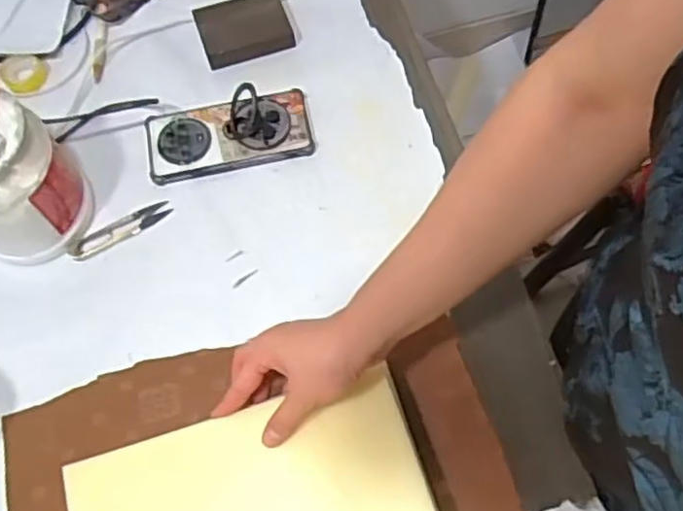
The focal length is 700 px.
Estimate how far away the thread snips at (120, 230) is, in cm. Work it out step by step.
Edges: (70, 255), (168, 206)
Physical size: about 11.0 cm
Size in the image = sqrt((168 - 70)^2 + (255 - 206)^2) = 110 px
Distance = focal length * physical size / size in the image = 700 * 11.0 / 110 = 70.0 cm
